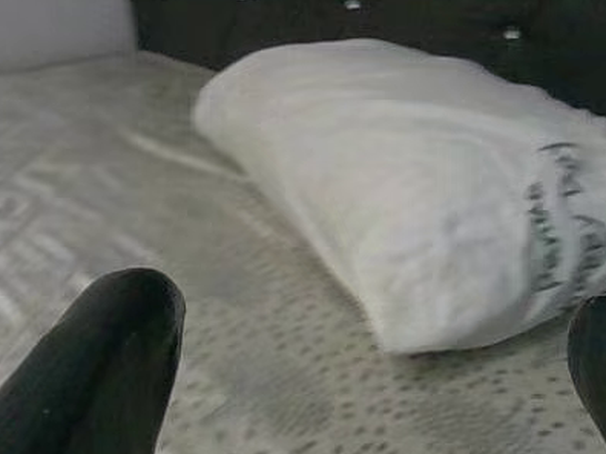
Prompt: farther from camera: pixel (164,227) or pixel (117,316)?
Response: Pixel (164,227).

Prompt: In this picture, how far from the camera is pixel (20,376)? Roughly is fine. Don't use digits.
Response: Seven centimetres.

Prompt: Pixel (402,172) is it farther from camera than pixel (146,421)? Write 1 for yes and 0 for no.
Response: 1

Prompt: From the camera's point of view, is pixel (493,390) more than 30 centimetres away? Write 1 for yes and 0 for no.
Response: 1

Prompt: How far is pixel (398,187) from me, looking through this camera? Roughly is fine. Don't use digits.
Response: Fifty-three centimetres.

Prompt: Next, the distance between pixel (402,172) and pixel (493,390). Roughly is fine. Don't use digits.
Response: Twenty centimetres.

